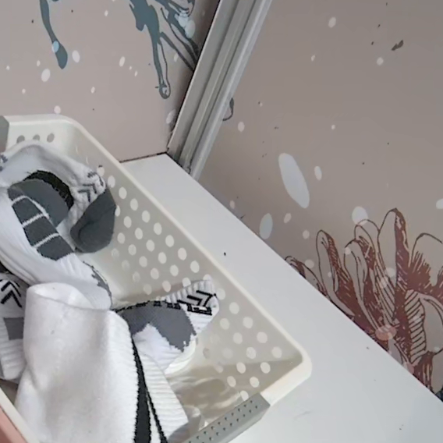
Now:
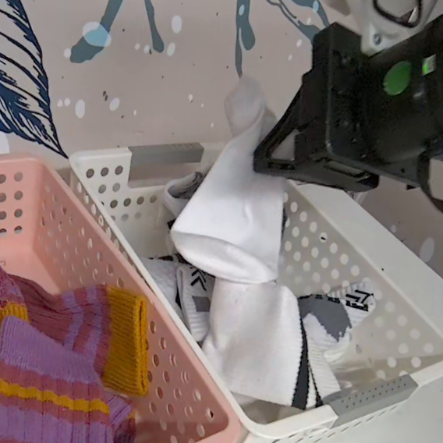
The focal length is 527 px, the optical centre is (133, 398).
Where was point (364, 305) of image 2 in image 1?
[207, 308]
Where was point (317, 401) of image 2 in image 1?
out of view
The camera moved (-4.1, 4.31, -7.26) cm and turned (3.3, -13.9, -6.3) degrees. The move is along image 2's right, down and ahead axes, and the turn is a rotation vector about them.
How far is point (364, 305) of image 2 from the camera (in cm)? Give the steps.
Match in image 1: (207, 308)
Lens distortion: small, but non-square pixels can throw off triangulation
Estimated depth ≈ 43.0 cm
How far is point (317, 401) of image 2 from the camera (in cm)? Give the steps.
Match in image 1: out of view, so can't triangulate
Estimated depth ≈ 35.1 cm
